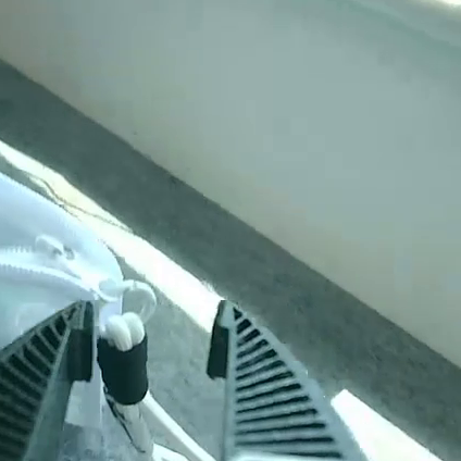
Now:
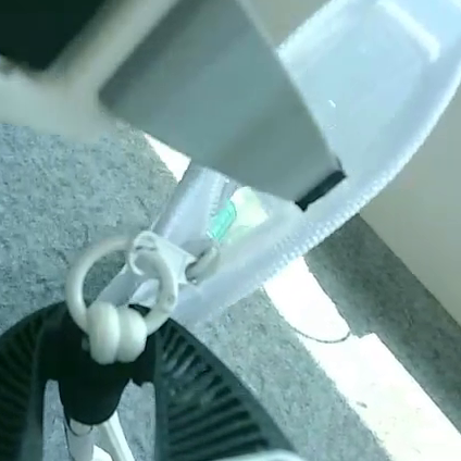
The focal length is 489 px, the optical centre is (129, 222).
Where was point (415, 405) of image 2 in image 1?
[401, 454]
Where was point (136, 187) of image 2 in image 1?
hidden
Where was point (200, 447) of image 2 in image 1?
on the gripper
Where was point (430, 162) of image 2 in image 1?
[351, 205]
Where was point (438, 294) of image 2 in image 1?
[401, 323]
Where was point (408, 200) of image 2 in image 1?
[344, 242]
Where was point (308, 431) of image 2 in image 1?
out of view
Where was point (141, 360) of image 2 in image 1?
on the gripper
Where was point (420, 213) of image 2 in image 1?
[358, 252]
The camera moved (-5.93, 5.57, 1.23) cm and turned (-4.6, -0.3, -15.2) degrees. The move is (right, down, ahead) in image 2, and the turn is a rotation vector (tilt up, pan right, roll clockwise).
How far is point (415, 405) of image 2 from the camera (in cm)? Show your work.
In image 1: (401, 454)
Lens distortion: small
With the camera's turn undone = (401, 454) rotated by (4.6, 0.3, 15.2) degrees = (331, 469)
Shift in x = 331 − 415 = -84 px
Pixels from centre = 331 − 129 = 202 px
Depth = (focal length × move right − pixels from centre × move ahead) / shift = (489 × (-5.93) − 202 × 1.23) / (-84) = (-2899.77 − 248.46) / (-84) = -3148.23 / (-84) = 37.5 cm
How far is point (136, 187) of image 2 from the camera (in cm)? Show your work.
In image 1: hidden, so can't triangulate
Depth ≈ 38.1 cm
